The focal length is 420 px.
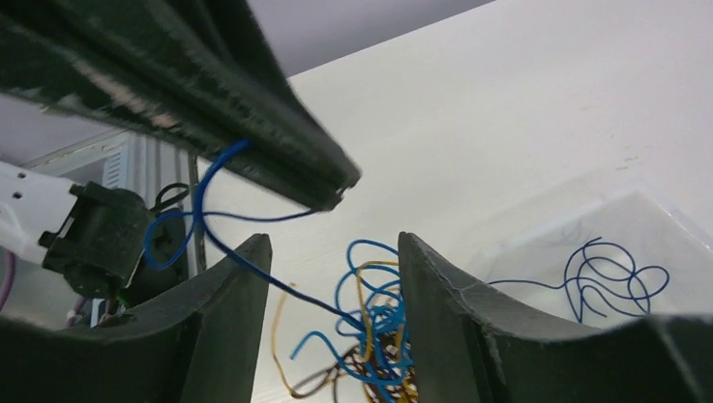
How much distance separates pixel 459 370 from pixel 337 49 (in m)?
0.647

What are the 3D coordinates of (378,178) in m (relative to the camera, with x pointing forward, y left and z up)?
(0.482, -0.025, 0.027)

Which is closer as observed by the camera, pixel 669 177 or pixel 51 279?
pixel 669 177

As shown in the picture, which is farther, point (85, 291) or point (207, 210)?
point (207, 210)

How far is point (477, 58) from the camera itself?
563mm

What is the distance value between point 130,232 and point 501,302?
350mm

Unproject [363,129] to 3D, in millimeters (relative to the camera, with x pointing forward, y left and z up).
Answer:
(530, -8, 91)

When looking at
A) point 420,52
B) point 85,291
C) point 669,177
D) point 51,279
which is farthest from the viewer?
point 420,52

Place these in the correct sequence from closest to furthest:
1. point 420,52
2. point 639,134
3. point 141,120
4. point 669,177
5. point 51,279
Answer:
point 141,120 < point 669,177 < point 639,134 < point 51,279 < point 420,52

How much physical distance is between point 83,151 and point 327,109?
0.387 metres

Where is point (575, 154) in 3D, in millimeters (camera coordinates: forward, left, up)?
(451, -231, 50)

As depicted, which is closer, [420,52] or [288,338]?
[288,338]

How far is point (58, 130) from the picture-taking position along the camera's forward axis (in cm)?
60.9

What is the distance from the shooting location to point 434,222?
1.432 feet

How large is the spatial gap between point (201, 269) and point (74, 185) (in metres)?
0.167

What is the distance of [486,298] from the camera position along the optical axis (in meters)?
0.088

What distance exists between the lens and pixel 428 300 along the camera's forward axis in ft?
0.312

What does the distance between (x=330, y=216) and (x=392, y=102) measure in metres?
0.183

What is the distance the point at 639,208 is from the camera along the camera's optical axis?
337mm

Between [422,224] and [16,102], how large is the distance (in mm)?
581

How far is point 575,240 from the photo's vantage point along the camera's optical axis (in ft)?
1.183

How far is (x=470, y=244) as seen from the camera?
1.366 feet

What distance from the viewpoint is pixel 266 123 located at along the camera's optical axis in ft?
0.276
